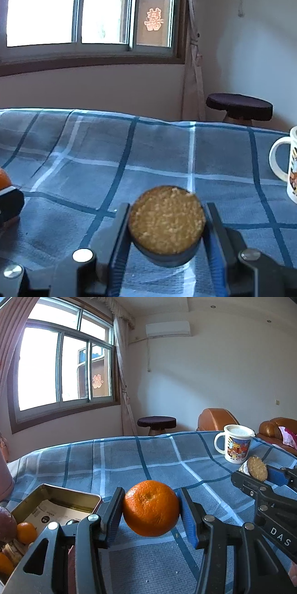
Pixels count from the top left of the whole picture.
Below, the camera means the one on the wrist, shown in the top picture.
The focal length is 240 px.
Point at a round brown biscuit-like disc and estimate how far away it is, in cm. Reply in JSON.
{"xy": [167, 219], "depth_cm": 10.0}
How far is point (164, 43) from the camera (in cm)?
224.3
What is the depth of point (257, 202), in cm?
30.4
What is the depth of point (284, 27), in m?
1.94
